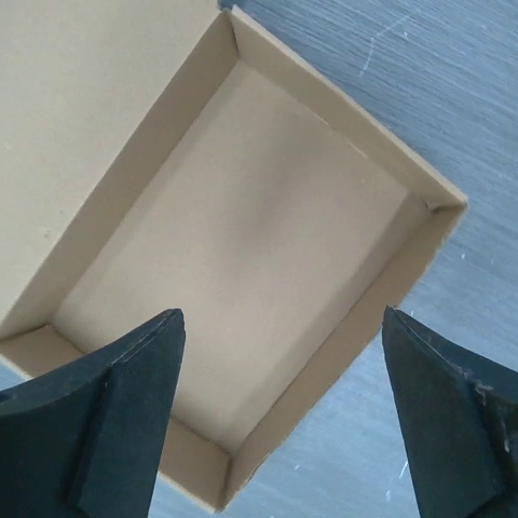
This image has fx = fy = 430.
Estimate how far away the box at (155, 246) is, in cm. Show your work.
True size ≈ 26.6 cm
Endpoints: (64, 362), (302, 62)
Apparent size = √((302 − 64)² + (362 − 62)²) = 383 px
Depth = focal length × true size ÷ apparent size = 430 × 26.6 ÷ 383 = 29.9 cm
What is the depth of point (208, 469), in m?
0.312
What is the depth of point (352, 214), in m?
0.317
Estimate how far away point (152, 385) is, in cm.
11.6
